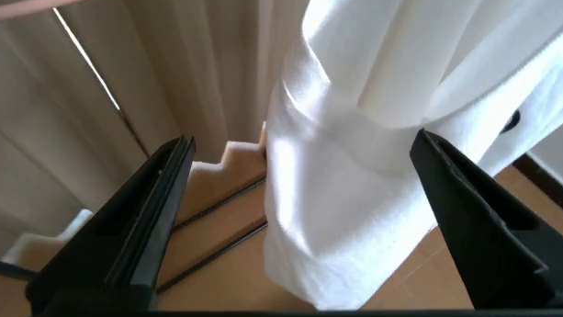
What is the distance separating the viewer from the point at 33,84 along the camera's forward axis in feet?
1.912

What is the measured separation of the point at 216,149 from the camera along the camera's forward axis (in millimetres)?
1090

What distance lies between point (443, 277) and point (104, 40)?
1.224 metres

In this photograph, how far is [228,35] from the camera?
0.728 m

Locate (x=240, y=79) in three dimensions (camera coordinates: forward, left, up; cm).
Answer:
(87.5, 12.2, 23.3)

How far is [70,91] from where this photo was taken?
0.634 m

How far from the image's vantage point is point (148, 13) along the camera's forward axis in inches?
23.20

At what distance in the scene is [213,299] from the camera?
3.190 feet

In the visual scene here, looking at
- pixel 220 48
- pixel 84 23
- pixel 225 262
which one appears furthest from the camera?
pixel 225 262

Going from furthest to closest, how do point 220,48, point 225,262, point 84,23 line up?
point 225,262
point 220,48
point 84,23

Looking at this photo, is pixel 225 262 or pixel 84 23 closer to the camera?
pixel 84 23

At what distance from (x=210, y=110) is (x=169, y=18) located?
0.328 metres

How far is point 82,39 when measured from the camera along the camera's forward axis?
0.559m

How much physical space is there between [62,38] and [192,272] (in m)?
0.769

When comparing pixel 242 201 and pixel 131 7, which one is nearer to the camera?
pixel 131 7

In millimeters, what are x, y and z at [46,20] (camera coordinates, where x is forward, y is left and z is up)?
(509, 408, 239)

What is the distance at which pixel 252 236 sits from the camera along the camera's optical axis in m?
1.072

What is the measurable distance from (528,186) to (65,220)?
1685mm

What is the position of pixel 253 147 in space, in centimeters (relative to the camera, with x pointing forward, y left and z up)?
(125.5, 11.6, 4.7)

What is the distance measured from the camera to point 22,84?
0.572m

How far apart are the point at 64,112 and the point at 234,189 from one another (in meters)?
0.621

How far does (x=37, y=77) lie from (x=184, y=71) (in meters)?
0.296

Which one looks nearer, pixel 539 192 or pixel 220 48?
pixel 220 48
